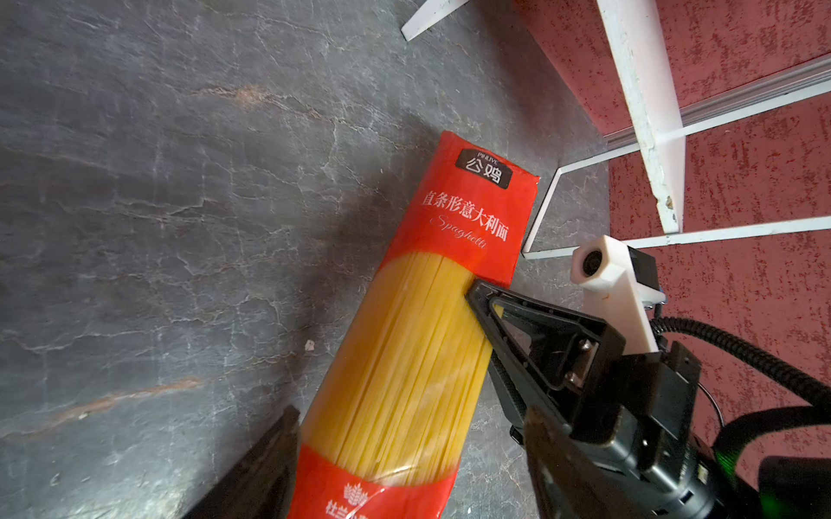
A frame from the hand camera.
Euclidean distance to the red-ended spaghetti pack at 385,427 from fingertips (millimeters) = 52
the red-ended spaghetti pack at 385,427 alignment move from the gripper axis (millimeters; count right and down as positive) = -11, 41
